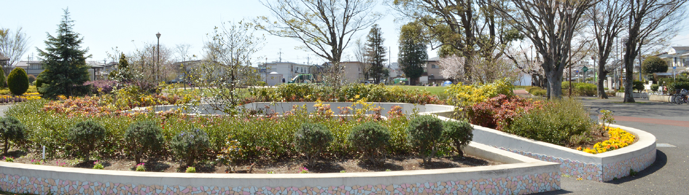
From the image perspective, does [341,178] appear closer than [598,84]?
Yes

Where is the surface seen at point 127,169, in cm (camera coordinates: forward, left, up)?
(478, 285, -95)

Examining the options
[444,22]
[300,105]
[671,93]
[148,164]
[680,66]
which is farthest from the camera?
[680,66]

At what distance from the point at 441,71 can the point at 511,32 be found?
24.4 meters

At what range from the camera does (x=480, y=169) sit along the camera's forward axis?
4246 millimetres

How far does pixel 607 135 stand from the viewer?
7070 millimetres

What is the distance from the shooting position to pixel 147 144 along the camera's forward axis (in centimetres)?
483

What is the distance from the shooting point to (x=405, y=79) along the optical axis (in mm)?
61188

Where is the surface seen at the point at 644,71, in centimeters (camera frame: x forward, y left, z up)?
(4575, -3779, 322)

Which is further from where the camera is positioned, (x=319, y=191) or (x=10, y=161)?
(x=10, y=161)

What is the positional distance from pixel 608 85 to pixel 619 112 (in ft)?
126

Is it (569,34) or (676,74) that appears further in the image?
(676,74)

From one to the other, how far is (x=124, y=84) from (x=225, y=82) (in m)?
6.95

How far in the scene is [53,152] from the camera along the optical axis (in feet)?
17.7

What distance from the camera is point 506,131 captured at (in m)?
6.84

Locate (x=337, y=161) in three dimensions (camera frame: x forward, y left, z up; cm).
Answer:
(520, 10, -92)

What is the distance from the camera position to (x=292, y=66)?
71062 millimetres

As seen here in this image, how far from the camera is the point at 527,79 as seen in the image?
62531 mm

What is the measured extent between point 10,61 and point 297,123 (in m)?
49.2

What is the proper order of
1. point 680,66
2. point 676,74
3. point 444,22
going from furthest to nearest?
point 680,66 → point 676,74 → point 444,22

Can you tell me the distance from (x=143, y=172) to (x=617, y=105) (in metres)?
23.2

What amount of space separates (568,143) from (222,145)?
5.49 meters

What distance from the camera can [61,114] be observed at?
7.32 meters
